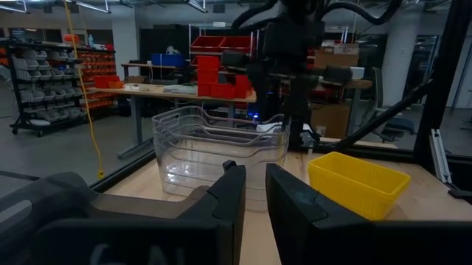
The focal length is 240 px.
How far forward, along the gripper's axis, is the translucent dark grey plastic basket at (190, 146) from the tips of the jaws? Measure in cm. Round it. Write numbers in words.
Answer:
twenty-eight centimetres
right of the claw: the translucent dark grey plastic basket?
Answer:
no
